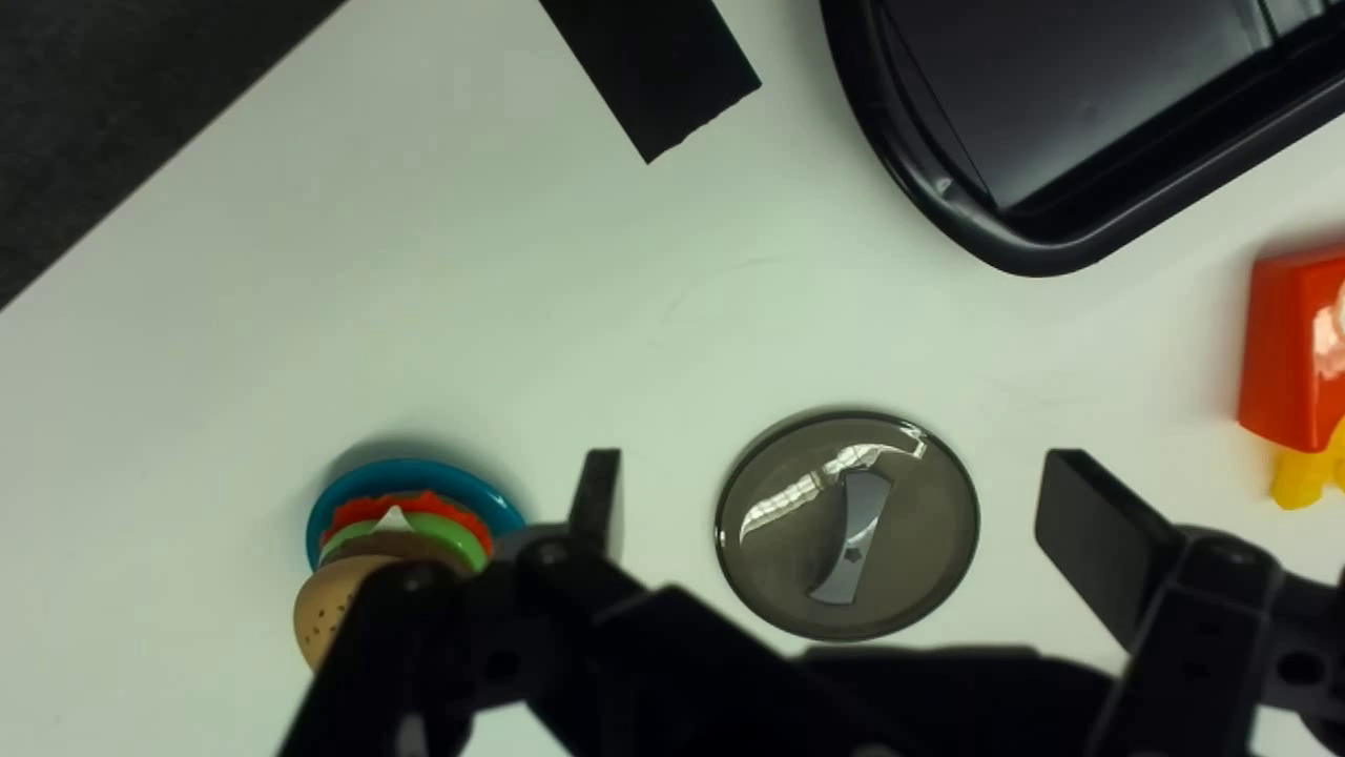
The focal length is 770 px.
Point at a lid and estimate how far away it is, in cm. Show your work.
Location: (847, 522)
Edges: (716, 526), (977, 526)
Size in pixels = 977 - 716 = 261 px
Physical size ≈ 11.3 cm
Depth = focal length * physical size / size in pixels = 770 * 11.3 / 261 = 33.3 cm
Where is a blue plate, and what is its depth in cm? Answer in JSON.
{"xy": [390, 476], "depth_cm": 31.7}
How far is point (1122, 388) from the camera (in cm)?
31.1
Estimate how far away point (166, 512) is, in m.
0.347
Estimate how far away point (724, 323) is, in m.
0.307
